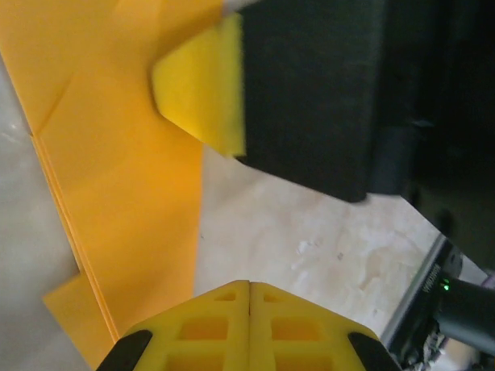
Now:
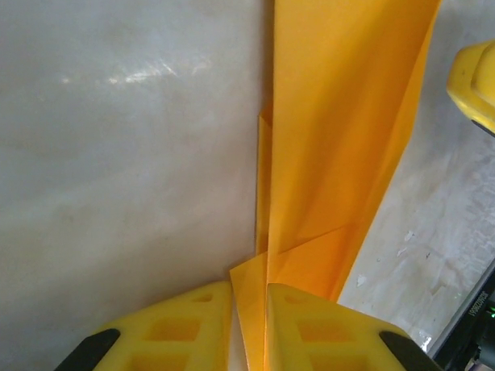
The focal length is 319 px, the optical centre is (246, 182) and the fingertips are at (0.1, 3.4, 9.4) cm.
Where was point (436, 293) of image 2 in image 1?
[368, 287]
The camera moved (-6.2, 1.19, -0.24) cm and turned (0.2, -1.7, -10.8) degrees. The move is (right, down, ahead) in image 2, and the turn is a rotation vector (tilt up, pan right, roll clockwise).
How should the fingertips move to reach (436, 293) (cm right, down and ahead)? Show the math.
Same point in image 1: (368, 287)
Lens distortion: small
Corrected for the turn = (368, 287) rotated by (-0.2, 1.7, 10.8) degrees = (357, 312)
Parallax in x = 357 - 436 = -79 px
Pixels from centre = 357 - 246 = 111 px
Depth = (focal length * move right - pixels from centre * move ahead) / parallax = (319 * (-6.2) - 111 * (-0.24)) / (-79) = (-1977.8 - (-26.64)) / (-79) = -1951.16 / (-79) = 24.7 cm
Right of the camera: about 14.9 cm
Down from the camera: about 8.8 cm
Offset = (right, down, depth) - fingertips = (14.9, 8.8, 24.7) - (0.1, 3.4, 9.4) = (14.8, 5.4, 15.3) cm
Is that point where the fingertips would close? no
